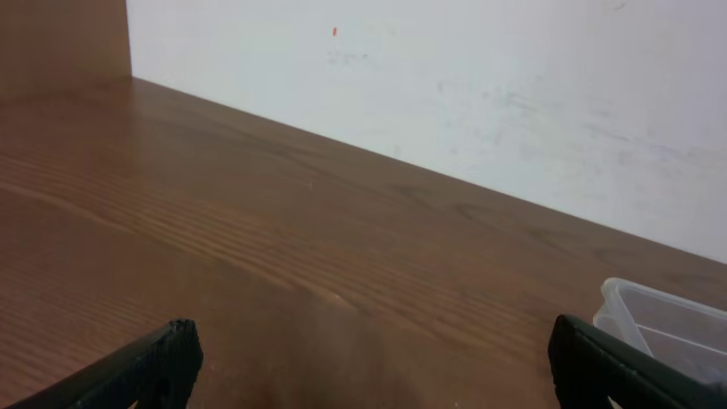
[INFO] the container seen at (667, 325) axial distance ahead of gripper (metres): 0.144
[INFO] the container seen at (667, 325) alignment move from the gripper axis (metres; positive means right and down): 0.234, 0.137
